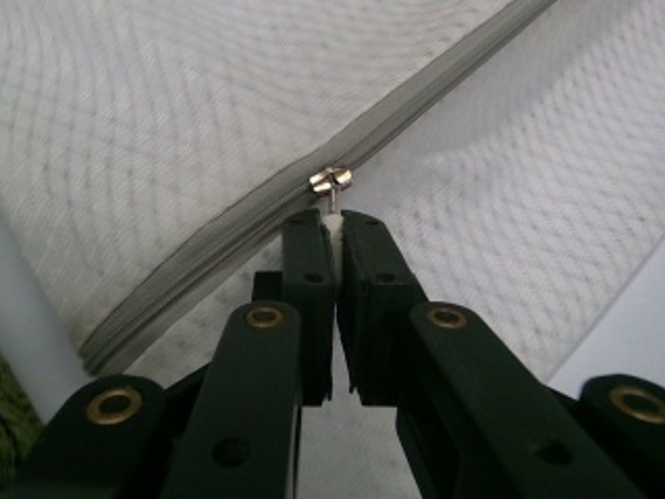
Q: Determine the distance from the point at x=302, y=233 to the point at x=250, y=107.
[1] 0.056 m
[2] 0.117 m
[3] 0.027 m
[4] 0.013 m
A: [1]
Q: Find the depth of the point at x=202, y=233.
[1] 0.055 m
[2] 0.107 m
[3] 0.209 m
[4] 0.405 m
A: [2]
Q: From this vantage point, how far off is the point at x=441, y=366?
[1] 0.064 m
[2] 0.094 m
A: [1]
